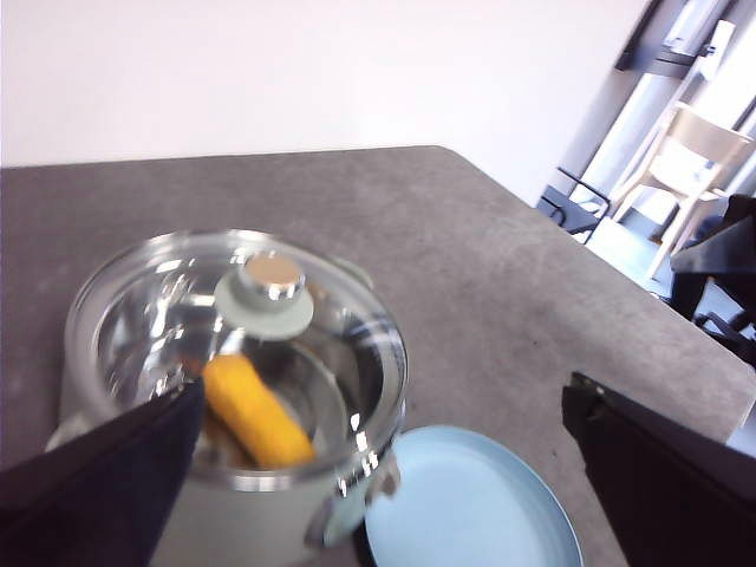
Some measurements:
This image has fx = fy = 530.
Is the plate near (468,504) leftward or rightward of the gripper?
(a) right
(b) left
Answer: a
From the wrist camera view, is the yellow corn on the gripper's left side?
(a) Yes
(b) No
Answer: a
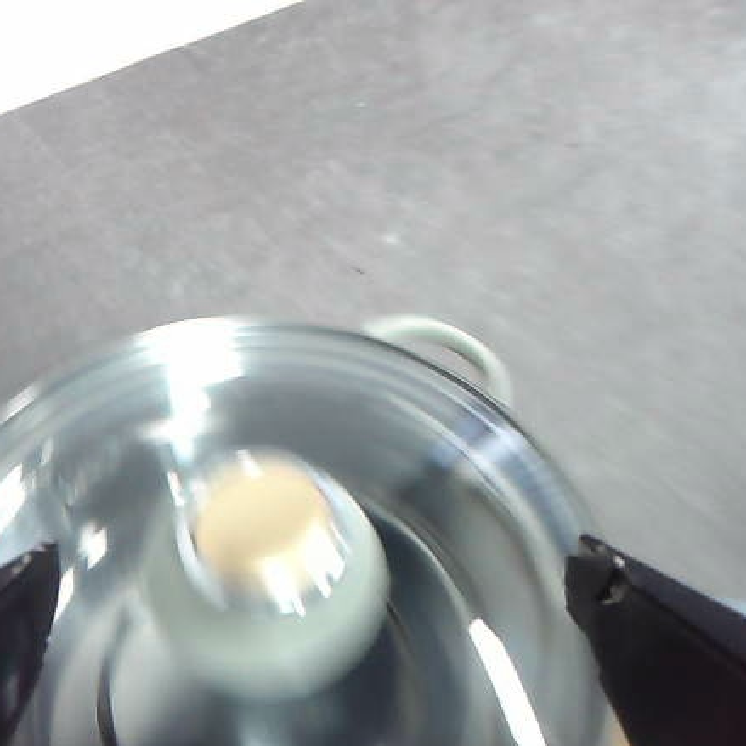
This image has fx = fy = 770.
Is the lid leftward or rightward of the gripper?
(a) right
(b) left
Answer: a
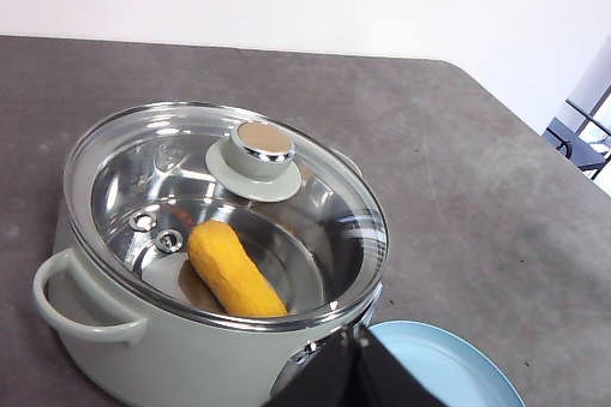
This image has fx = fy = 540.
Is the plate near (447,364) leftward or rightward of the gripper?
(a) left
(b) right
Answer: b
